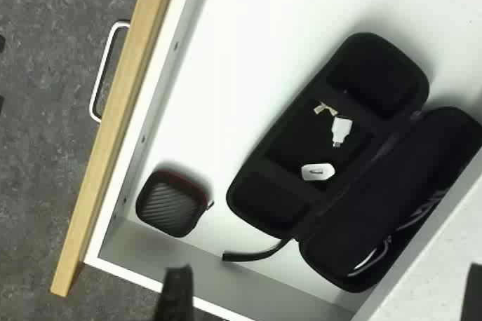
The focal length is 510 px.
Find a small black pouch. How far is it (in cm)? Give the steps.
Location: (173, 203)
Endpoints: (144, 185), (201, 216)
Apparent size = √((201 - 144)² + (216 - 185)²) = 65 px
Real size ≈ 7.5 cm
Depth = focal length × real size / apparent size = 510 × 7.5 / 65 = 58.8 cm
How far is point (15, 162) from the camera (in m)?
1.417
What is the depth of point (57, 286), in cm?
55.7
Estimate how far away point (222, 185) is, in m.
0.601
